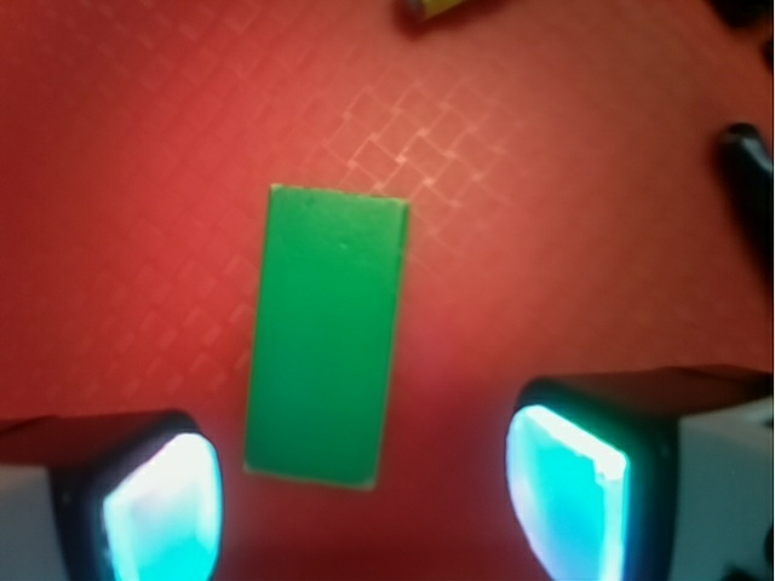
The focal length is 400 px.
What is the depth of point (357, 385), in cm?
8.4
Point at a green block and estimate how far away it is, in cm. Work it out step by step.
Pixel: (326, 337)
Edge pixels: (307, 480), (341, 193)
Apparent span = √((341 - 307)² + (480 - 193)²) = 289 px
True span ≈ 6.1 cm
Depth = focal length · true span / apparent span = 400 · 6.1 / 289 = 8.4 cm
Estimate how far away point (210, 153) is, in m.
0.096
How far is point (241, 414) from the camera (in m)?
0.097
